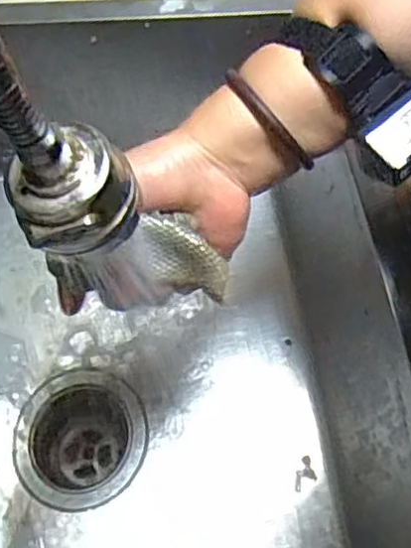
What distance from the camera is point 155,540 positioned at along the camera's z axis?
553 millimetres

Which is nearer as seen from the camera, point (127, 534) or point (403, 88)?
point (403, 88)

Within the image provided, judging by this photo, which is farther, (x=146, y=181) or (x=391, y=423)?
(x=391, y=423)

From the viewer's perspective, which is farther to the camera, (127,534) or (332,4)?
(127,534)

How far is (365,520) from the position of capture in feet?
1.721

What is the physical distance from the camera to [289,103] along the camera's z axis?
35.0cm

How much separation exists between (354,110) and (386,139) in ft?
0.090

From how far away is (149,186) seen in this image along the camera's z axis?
366 millimetres

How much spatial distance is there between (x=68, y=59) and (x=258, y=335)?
0.303 m

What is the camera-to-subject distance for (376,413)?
46.4cm

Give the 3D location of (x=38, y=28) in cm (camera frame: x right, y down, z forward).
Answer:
(-13.8, -20.0, 50.2)

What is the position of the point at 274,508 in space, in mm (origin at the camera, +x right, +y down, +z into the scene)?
(56, 183, 564)

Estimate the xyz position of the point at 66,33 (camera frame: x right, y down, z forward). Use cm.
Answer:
(-11.7, -20.0, 51.2)

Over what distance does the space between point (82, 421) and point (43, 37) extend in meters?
0.358

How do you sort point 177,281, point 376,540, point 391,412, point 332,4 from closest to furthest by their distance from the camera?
point 332,4 < point 177,281 < point 391,412 < point 376,540

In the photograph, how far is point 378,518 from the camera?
19.43 inches

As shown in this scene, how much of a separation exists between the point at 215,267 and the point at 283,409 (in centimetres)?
26.4

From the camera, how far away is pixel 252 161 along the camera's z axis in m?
0.367

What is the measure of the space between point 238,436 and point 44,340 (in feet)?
0.626

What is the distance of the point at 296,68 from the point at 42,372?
0.372 meters

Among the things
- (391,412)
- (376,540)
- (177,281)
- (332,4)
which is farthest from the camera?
(376,540)

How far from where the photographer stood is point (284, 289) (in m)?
0.644

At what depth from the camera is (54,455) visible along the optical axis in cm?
63.7
